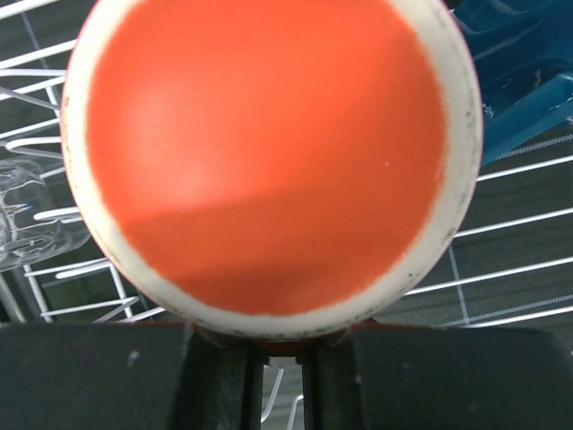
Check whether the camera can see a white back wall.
no
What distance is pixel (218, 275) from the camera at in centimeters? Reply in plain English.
The camera is 5.9 centimetres from pixel (218, 275).
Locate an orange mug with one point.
(271, 153)
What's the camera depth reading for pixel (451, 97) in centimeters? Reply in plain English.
Maybe 5.4 centimetres.
